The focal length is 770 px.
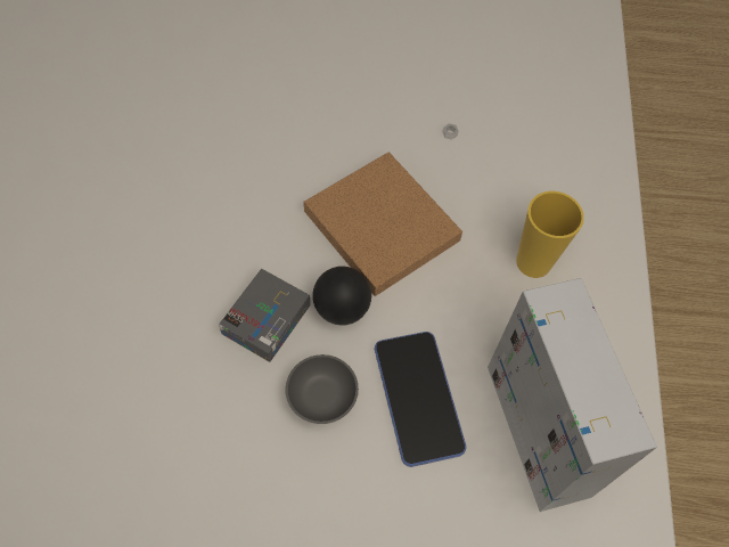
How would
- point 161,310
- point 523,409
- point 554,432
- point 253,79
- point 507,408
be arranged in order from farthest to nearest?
point 253,79 → point 161,310 → point 507,408 → point 523,409 → point 554,432

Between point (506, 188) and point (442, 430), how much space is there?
35.6cm

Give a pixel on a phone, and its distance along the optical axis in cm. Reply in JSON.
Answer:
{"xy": [419, 399], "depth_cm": 89.6}

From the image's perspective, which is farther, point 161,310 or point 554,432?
point 161,310

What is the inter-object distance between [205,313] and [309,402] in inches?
6.82

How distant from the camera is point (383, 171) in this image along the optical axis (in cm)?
102.8

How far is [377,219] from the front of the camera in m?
0.992

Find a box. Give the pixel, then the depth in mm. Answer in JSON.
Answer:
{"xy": [566, 397], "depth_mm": 700}

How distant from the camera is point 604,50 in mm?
1181

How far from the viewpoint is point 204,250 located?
0.991m

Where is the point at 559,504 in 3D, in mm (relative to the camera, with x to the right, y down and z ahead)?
(211, 249, 834)

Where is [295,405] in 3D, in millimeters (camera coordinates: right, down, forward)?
(-78, 150, 880)

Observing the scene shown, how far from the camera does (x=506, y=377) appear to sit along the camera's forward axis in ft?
2.827

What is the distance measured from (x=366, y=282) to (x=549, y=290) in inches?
9.48

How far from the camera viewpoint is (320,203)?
1001 mm

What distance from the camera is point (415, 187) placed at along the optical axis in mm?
1018

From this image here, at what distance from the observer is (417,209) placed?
3.286 feet

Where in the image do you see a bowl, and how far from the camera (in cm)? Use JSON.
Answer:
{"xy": [321, 389], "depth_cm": 90.2}

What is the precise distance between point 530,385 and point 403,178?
356 mm

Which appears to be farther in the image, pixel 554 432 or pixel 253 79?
pixel 253 79
